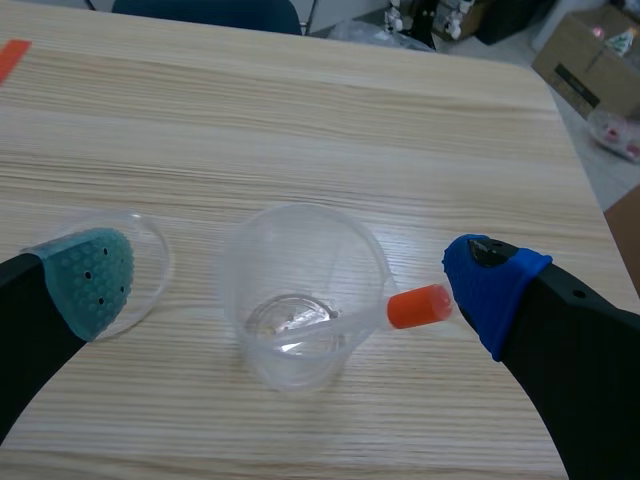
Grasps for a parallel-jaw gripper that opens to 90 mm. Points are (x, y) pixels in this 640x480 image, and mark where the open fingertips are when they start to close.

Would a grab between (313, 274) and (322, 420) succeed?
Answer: No

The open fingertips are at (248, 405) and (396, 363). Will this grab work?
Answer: No

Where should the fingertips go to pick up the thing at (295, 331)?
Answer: [[243, 353], [386, 329]]

